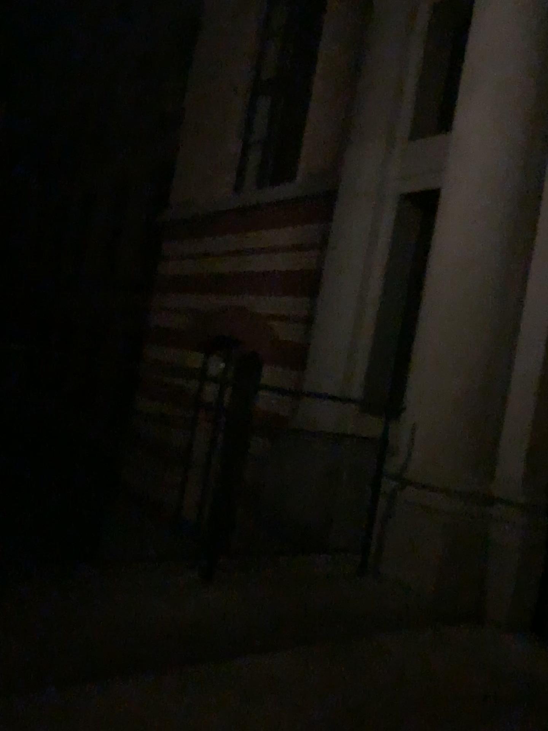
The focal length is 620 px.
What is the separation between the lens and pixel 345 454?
357 cm

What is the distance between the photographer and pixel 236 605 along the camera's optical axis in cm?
283

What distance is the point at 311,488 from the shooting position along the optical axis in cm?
344

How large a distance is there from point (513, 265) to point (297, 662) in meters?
2.59

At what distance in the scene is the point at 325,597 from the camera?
10.4 ft

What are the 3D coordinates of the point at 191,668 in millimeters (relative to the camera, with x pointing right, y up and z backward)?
(-324, -1231, -2441)

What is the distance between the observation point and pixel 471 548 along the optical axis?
361cm

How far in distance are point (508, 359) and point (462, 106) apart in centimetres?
165

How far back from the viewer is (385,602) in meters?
3.29

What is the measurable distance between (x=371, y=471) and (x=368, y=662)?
119 centimetres

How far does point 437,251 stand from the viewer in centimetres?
394

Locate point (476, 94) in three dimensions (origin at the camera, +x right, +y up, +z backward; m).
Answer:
(1.29, 1.66, -3.89)

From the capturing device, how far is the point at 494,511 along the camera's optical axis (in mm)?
3617

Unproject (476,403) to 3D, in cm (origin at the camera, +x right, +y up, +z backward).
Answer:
(124, -27, -373)

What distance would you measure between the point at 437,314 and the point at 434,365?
327mm

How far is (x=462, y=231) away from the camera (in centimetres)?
382
